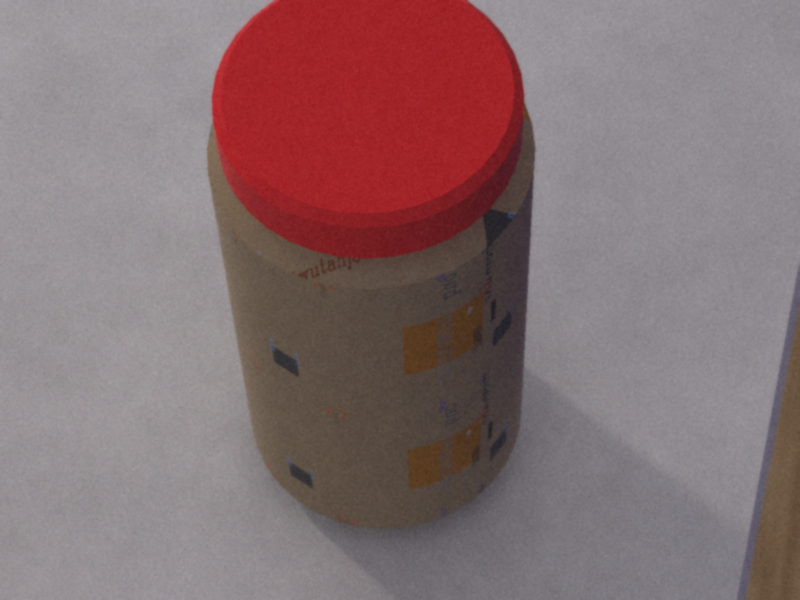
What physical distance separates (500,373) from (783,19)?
6.83 inches

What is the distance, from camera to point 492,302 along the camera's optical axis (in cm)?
45.8

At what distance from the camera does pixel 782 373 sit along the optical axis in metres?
0.554

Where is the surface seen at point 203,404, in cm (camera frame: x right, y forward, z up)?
(-4.9, 55.2, -2.6)

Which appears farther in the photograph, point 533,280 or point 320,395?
point 533,280

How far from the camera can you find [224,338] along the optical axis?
1.844 ft

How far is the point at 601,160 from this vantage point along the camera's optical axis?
0.587 metres

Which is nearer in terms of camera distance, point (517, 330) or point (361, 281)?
point (361, 281)

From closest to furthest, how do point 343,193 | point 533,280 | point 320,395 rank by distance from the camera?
1. point 343,193
2. point 320,395
3. point 533,280

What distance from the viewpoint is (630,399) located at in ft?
1.806

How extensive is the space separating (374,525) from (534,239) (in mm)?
94

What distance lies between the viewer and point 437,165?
42.2cm

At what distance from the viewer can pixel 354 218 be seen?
41.8 centimetres

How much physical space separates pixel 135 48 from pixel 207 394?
11.1 centimetres

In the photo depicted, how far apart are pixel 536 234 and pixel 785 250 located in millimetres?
64

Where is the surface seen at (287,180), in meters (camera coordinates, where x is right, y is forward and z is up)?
(-0.021, 0.421, 0.023)

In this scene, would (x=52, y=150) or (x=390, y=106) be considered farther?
(x=52, y=150)

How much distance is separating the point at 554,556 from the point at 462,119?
0.142 metres

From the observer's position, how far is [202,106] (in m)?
0.599

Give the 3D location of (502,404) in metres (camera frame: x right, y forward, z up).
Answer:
(0.023, 0.504, -0.024)

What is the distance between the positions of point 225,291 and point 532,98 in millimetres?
100

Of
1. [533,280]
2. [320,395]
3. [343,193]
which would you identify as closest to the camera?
[343,193]

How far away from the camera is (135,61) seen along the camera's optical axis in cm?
60.7
